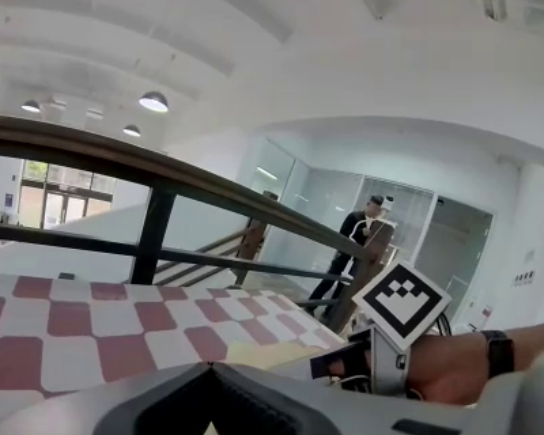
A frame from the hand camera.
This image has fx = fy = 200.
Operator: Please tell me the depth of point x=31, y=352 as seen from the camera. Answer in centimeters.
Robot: 9.2
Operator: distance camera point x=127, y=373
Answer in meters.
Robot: 0.152
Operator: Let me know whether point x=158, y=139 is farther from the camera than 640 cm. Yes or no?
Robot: no
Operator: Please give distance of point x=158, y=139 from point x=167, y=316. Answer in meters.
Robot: 6.101
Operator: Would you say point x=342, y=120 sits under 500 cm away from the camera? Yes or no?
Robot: yes
